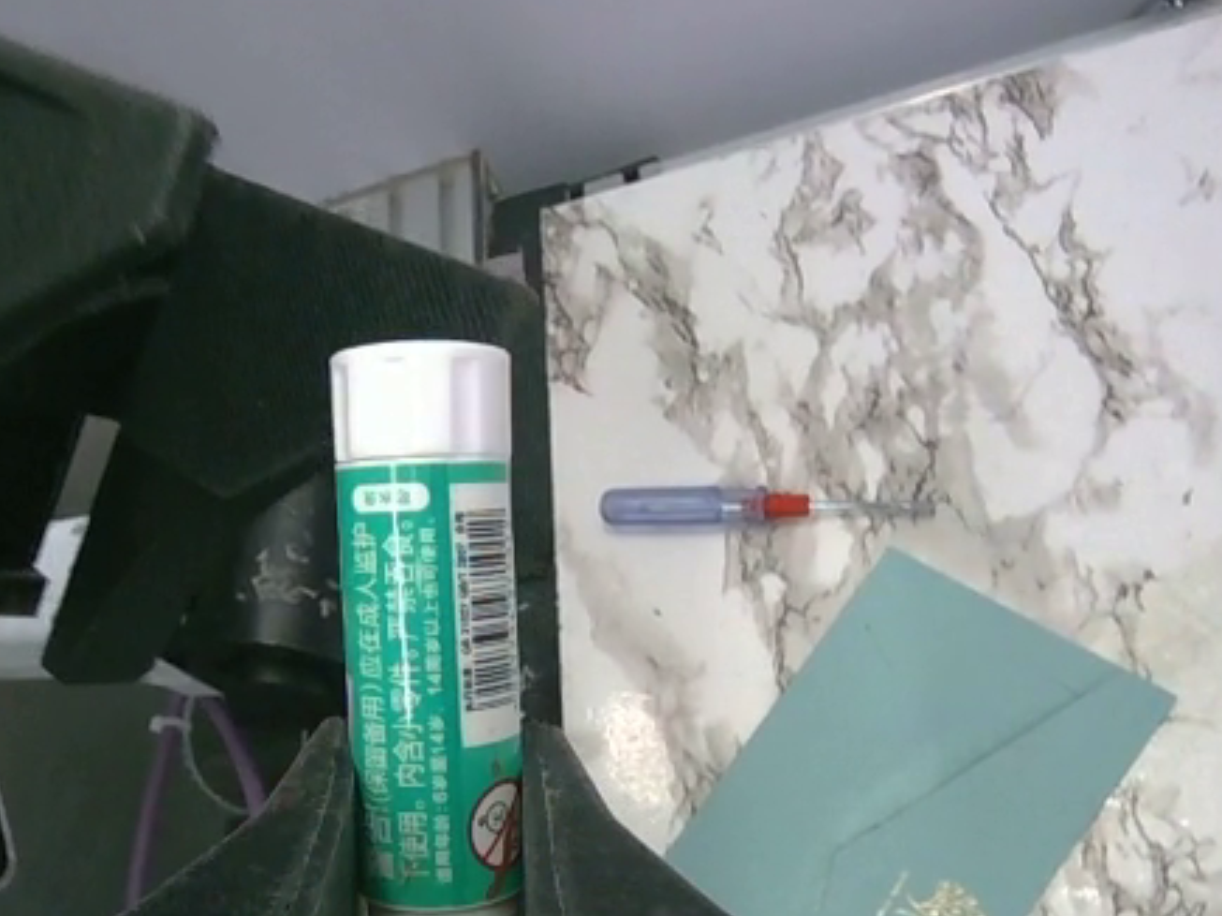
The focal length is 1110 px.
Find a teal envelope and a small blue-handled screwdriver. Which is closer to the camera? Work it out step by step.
Teal envelope: pixel (917, 765), depth ≈ 39.1 cm
Small blue-handled screwdriver: pixel (734, 507), depth ≈ 44.6 cm
Compare the depths: 39.1 < 44.6
Closer: teal envelope
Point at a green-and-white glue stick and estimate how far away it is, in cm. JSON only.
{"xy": [431, 695], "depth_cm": 11.4}
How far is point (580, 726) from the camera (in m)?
0.445
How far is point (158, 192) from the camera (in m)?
0.103
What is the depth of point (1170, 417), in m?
0.404
